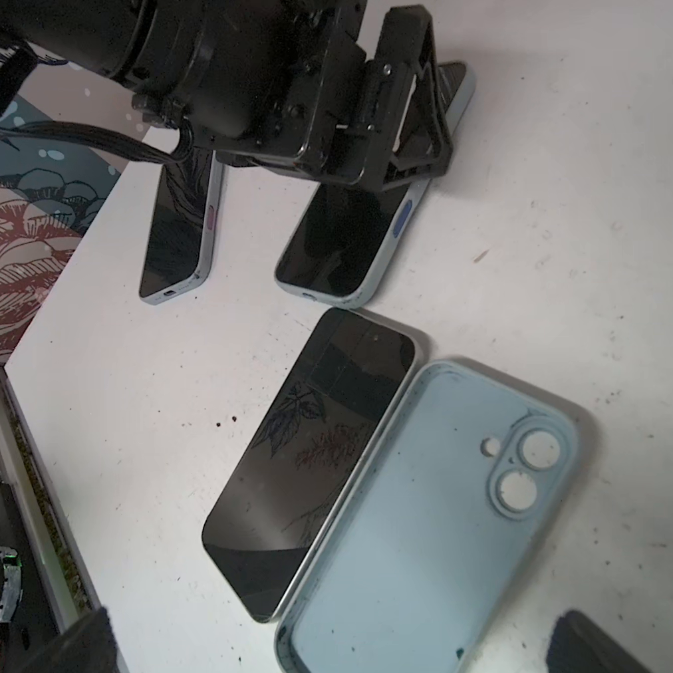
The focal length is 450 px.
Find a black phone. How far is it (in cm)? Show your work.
Pixel: (284, 491)
Opposite edges: (231, 586), (376, 323)
Size in pixels = √((376 - 231)² + (586 - 323)²) = 300 px
Real size ≈ 14.7 cm
Depth = focal length · real size / size in pixels = 450 · 14.7 / 300 = 22.1 cm
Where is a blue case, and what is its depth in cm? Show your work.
Pixel: (425, 548)
Opposite edges: (334, 523), (493, 612)
Size in pixels = √((493 - 334)² + (612 - 523)²) = 182 px
Real size ≈ 7.5 cm
Depth = focal length · real size / size in pixels = 450 · 7.5 / 182 = 18.5 cm
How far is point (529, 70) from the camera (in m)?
0.241
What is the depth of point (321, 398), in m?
0.237
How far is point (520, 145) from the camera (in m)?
0.229
